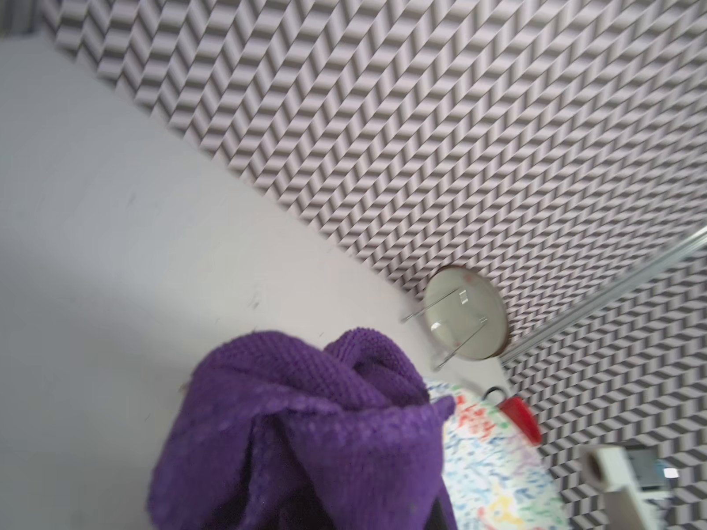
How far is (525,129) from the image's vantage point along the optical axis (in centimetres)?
53.2

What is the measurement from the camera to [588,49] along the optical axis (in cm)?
46.2

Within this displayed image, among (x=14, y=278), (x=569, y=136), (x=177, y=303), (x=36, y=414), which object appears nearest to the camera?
(x=36, y=414)

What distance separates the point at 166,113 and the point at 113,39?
0.098 m

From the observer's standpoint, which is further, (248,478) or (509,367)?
(509,367)

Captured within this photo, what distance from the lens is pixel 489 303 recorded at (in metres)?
0.530

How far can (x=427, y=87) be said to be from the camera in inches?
19.13

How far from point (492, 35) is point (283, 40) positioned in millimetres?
308

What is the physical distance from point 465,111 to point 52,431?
0.616 metres

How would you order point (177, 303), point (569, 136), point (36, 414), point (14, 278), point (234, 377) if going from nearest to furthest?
point (234, 377) → point (36, 414) → point (14, 278) → point (177, 303) → point (569, 136)

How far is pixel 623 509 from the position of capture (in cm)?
23.0

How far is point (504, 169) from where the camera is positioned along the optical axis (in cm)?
57.7

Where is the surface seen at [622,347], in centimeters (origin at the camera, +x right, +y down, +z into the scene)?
(67.3, 19.4, 74.5)

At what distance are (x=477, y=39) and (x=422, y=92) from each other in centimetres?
9.6

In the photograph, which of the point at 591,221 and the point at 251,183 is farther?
the point at 591,221

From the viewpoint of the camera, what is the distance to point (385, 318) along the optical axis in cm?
61.4

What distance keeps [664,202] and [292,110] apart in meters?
0.779

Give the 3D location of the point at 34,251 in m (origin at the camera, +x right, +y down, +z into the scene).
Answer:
(-0.286, -0.011, 0.262)

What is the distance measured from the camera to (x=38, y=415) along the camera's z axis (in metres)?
0.200

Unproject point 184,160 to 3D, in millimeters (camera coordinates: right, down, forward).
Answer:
(-275, -160, 484)

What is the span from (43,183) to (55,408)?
0.229 meters

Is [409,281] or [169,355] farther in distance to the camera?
[409,281]

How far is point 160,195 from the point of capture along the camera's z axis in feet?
1.325
